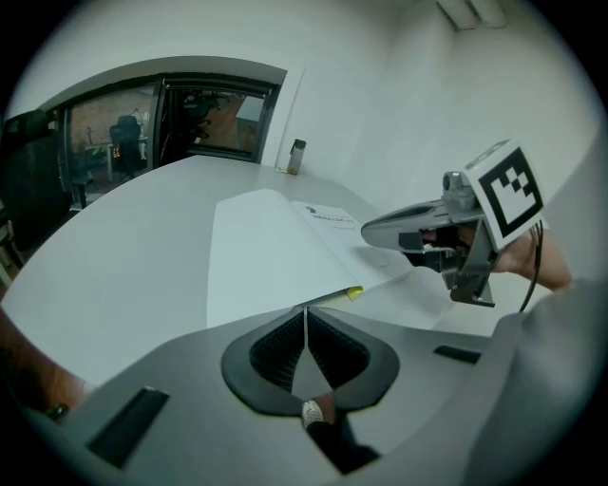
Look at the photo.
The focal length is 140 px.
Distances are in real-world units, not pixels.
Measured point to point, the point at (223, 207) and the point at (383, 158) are 86 cm apart.
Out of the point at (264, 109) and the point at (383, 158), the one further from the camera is the point at (264, 109).
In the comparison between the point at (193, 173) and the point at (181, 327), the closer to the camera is the point at (181, 327).
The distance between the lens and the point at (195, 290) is 12 cm.
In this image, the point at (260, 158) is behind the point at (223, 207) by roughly 58 cm.
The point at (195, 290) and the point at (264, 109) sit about 123 cm from each other.
